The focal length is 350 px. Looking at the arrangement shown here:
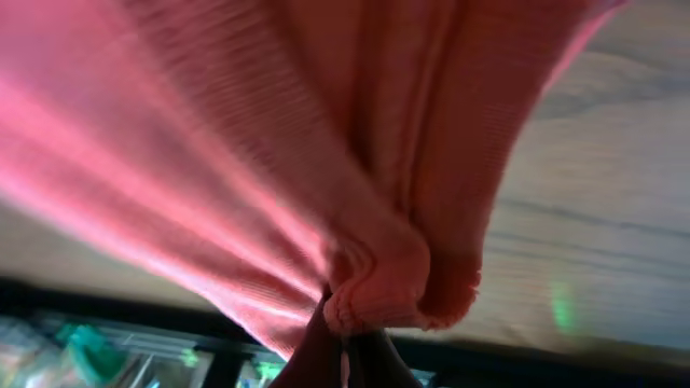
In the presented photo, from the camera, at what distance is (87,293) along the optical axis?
25.8 cm

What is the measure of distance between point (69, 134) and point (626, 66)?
0.601 ft

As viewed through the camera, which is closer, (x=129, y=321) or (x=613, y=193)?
(x=613, y=193)

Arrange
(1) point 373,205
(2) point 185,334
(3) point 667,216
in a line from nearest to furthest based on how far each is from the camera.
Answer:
(1) point 373,205 < (3) point 667,216 < (2) point 185,334

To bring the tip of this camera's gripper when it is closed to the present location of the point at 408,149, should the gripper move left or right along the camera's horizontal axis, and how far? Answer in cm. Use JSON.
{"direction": "right", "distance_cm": 2.1}

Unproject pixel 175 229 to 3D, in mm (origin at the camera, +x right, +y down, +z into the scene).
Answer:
(-70, 15, 146)

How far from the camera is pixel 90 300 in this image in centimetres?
26.4

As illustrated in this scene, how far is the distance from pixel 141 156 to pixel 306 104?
0.07 metres

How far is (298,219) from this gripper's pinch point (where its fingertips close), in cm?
3.8

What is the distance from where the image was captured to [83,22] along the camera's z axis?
0.10 metres

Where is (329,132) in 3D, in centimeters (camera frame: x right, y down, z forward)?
(-0.4, -1.9, 11.2)

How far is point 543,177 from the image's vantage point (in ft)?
0.42

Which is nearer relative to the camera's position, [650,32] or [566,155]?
[650,32]

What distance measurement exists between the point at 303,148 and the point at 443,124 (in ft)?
0.15

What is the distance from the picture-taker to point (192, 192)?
5.13 inches

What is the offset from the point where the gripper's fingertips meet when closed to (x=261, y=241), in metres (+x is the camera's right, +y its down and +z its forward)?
(-0.030, -0.016, 0.037)

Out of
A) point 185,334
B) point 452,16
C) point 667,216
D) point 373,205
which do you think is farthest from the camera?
point 185,334

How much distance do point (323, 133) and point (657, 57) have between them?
0.10m

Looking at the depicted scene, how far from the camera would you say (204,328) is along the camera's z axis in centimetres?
25.2

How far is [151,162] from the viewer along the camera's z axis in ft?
0.42

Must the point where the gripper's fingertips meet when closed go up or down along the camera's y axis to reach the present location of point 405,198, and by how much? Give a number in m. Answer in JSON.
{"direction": "up", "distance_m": 0.033}

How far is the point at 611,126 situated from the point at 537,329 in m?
0.15

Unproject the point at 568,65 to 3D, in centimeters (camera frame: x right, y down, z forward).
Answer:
(6.5, -3.7, 10.0)

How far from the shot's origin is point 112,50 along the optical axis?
0.340 ft

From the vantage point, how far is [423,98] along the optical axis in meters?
0.10
